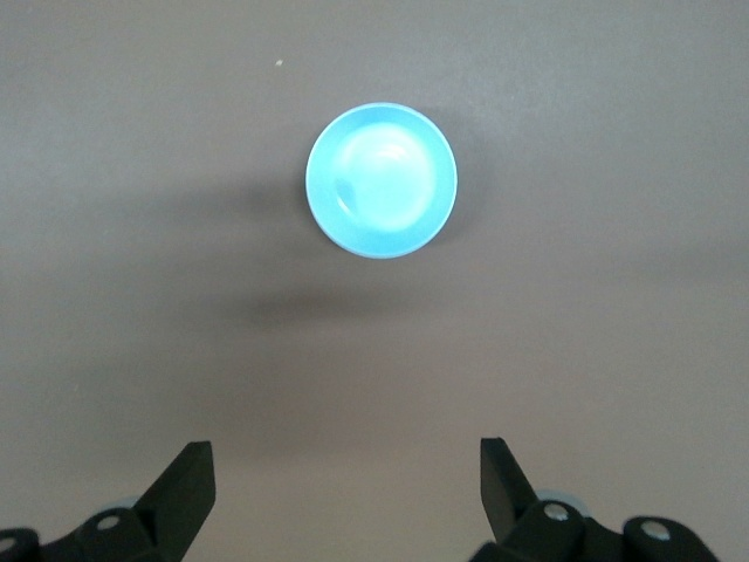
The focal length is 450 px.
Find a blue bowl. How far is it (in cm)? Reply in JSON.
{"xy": [380, 166], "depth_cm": 38.9}
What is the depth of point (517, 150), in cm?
38.4
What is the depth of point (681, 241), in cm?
39.8
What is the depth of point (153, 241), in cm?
41.8
